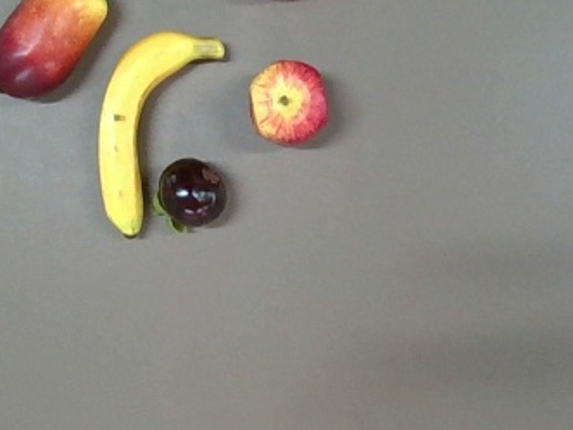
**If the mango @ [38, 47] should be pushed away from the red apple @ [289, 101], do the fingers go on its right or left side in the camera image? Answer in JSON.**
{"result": "right"}

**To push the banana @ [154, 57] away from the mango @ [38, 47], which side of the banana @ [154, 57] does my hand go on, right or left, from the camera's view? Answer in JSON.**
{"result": "left"}

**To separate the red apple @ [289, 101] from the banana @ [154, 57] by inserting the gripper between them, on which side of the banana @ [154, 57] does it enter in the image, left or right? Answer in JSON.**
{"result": "right"}

